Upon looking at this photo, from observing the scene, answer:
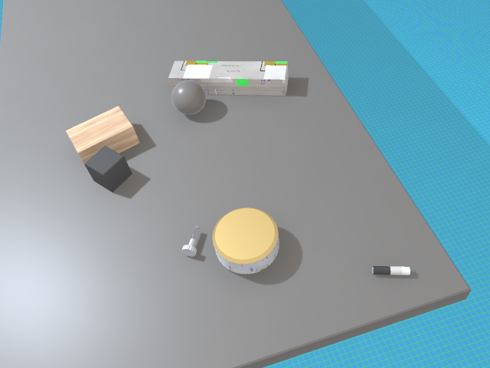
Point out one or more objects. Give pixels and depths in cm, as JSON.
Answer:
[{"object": "box", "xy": [233, 77], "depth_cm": 79.6}, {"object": "battery", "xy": [391, 270], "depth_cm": 57.9}]

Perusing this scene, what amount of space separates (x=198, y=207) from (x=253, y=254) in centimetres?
13.5

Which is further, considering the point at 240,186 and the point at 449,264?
the point at 240,186

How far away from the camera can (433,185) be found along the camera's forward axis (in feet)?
5.456

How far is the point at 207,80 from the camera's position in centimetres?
80.6

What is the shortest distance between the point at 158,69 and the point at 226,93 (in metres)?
0.158

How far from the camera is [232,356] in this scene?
546 millimetres

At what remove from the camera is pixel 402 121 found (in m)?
1.865

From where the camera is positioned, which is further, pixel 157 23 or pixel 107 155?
pixel 157 23

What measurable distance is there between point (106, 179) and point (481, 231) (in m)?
1.291

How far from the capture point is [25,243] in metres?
0.676

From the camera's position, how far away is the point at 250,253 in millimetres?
586

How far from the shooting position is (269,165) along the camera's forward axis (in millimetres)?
716

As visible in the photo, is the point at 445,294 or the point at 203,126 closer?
the point at 445,294

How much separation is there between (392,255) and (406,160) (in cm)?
122.4

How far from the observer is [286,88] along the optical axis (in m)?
0.813

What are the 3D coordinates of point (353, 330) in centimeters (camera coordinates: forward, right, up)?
(55.3, 12.6, -17.0)

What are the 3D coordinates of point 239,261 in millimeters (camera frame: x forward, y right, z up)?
(583, -7, -96)
